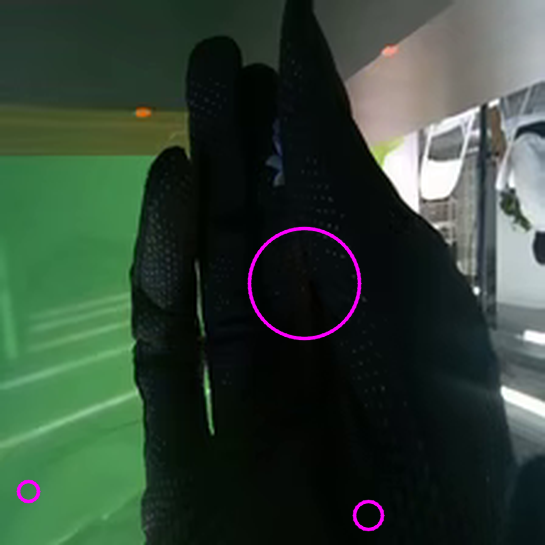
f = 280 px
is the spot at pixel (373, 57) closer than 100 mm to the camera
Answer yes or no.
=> no
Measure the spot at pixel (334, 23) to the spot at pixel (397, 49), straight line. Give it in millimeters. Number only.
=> 64
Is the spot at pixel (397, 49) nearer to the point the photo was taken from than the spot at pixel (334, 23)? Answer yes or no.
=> no
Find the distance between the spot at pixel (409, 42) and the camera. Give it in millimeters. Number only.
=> 194
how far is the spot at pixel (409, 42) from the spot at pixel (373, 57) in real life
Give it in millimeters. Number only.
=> 25
